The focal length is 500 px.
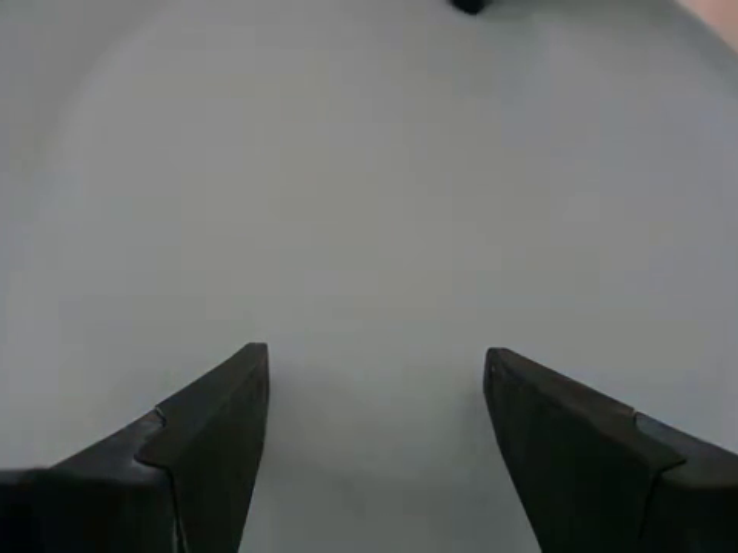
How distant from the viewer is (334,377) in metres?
0.117

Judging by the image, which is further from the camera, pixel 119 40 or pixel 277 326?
pixel 119 40

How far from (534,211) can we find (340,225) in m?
0.058

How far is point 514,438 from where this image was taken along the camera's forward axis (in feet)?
0.307

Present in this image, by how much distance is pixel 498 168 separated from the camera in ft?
0.515

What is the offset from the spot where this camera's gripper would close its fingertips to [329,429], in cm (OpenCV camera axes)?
(-1.1, 1.4, 0.2)

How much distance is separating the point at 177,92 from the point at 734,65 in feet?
0.626

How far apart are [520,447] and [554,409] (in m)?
0.015

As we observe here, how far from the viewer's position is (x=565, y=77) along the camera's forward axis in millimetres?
177

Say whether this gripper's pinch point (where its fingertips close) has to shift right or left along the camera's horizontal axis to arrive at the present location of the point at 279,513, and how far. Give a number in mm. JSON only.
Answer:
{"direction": "left", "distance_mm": 21}

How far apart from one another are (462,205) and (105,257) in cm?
10.0

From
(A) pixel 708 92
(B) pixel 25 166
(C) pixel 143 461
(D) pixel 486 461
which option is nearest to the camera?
(C) pixel 143 461

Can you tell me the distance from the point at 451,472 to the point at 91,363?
0.086 metres

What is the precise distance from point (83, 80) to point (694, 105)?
20.1 centimetres

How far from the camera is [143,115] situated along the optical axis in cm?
14.8

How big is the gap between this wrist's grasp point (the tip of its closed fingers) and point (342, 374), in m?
0.012

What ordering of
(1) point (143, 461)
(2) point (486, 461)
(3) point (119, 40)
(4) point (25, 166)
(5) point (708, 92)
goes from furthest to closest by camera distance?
(5) point (708, 92), (3) point (119, 40), (4) point (25, 166), (2) point (486, 461), (1) point (143, 461)

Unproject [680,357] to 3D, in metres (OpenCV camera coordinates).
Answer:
(0.079, 0.021, 0.132)

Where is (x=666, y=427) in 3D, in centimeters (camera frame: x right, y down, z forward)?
(4.2, 2.1, 7.3)

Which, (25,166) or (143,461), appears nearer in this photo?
(143,461)

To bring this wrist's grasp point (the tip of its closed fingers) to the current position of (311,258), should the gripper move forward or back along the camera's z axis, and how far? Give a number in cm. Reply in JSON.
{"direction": "forward", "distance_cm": 2.3}

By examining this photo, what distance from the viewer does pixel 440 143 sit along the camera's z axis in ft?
0.519

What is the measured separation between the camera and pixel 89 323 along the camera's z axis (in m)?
0.117

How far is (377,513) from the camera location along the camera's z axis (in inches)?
4.13

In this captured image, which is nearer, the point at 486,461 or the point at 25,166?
the point at 486,461

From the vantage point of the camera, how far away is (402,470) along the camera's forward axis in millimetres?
109

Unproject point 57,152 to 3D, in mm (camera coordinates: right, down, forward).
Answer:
(-91, -36, 139)
